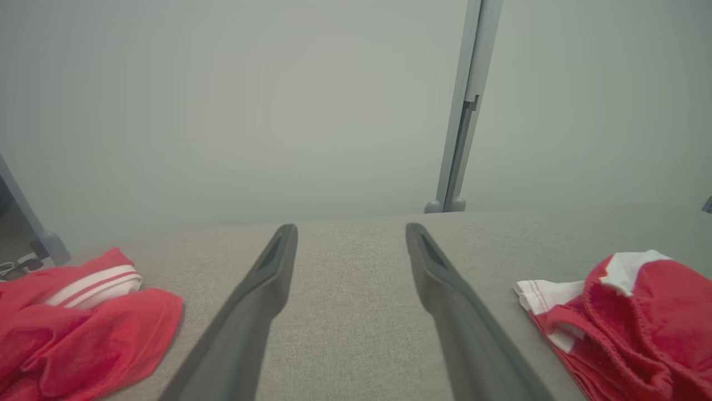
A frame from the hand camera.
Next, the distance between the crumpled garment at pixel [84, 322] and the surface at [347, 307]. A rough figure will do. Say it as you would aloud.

two hundred millimetres

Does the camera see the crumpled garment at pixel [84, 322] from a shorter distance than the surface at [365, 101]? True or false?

true

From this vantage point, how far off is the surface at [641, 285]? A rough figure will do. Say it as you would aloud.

two hundred three millimetres

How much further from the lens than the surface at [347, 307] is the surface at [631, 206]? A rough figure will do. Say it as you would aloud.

two hundred twenty-four millimetres

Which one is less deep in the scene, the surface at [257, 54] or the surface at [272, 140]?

the surface at [257, 54]

